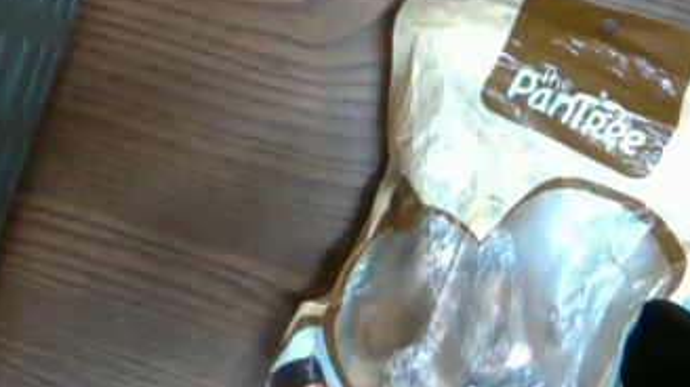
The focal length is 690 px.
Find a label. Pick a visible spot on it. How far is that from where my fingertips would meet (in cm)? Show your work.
Where the fingertips would meet: pixel (254, 338), depth ≈ 9.5 cm
Label: pixel (592, 72), depth ≈ 26.2 cm
Ahead = object depth - fingertip depth = 26.2 - 9.5 = 16.7 cm
Right of the fingertips ≈ 12.8 cm
Down from the fingertips ≈ -4.3 cm
Straight-line distance = √(ahead² + right² + down²) = √(16.7² + 12.8² + (-4.3)²) = 21.5 cm
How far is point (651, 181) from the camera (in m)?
0.26
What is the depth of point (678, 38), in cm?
26.9
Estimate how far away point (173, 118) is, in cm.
30.3
